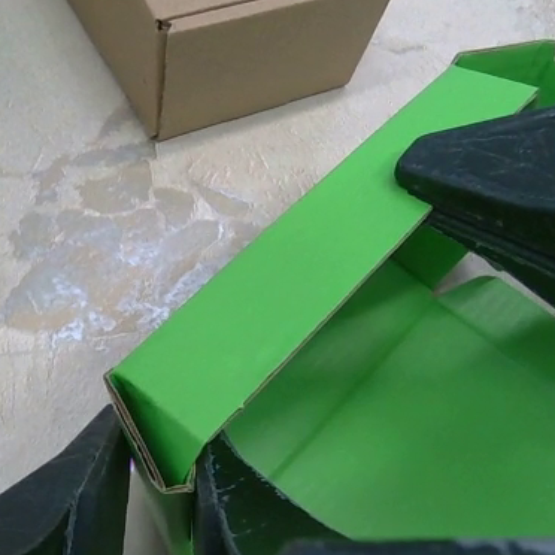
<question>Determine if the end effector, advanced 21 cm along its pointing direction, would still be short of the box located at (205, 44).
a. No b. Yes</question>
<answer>a</answer>
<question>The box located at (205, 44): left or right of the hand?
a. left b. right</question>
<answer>b</answer>
